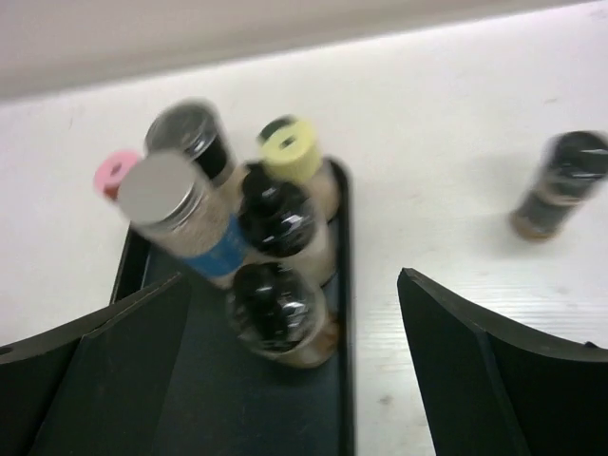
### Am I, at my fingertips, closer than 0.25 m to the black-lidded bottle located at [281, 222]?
Yes

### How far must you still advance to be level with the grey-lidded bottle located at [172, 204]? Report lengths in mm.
89 mm

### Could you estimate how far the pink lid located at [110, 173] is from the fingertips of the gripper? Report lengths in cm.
25.1 cm

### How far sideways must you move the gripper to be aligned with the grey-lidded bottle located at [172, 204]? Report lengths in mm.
Left by 81 mm

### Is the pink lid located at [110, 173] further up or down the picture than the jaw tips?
Up

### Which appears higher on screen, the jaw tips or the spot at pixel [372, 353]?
The jaw tips

